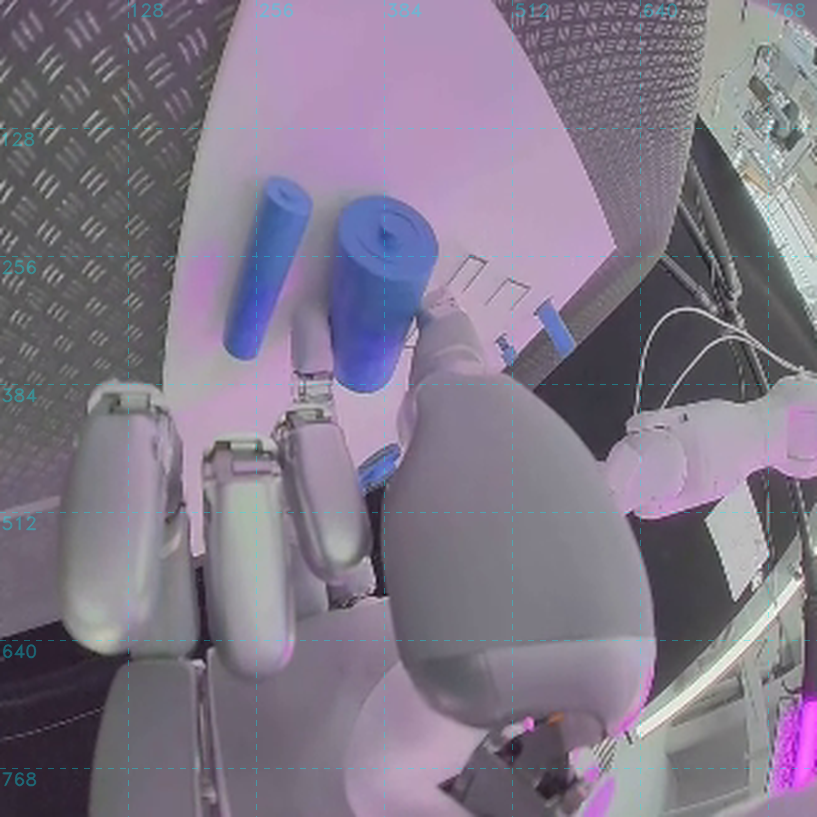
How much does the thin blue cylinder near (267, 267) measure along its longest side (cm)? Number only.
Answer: 5.0
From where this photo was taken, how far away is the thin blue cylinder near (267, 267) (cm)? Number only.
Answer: 8.7
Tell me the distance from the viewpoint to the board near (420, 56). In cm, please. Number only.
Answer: 7.7
